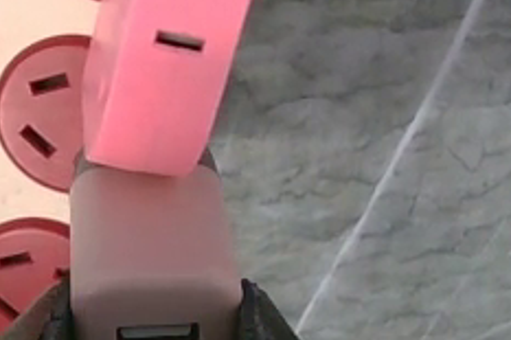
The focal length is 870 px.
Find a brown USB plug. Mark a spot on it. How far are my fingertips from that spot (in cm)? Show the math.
Where the fingertips would meet: pixel (156, 306), depth ≈ 14.9 cm
Brown USB plug: pixel (154, 275), depth ≈ 13.1 cm
Forward = object depth - fingertip depth = 13.1 - 14.9 = -1.8 cm
Right of the fingertips ≈ 0.0 cm
Down from the fingertips ≈ -0.7 cm
Total distance = √(forward² + right² + down²) = √((-1.8)² + 0.0² + (-0.7)²) = 1.9 cm
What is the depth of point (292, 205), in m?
0.230
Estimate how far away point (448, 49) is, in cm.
21.0
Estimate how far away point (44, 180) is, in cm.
19.2
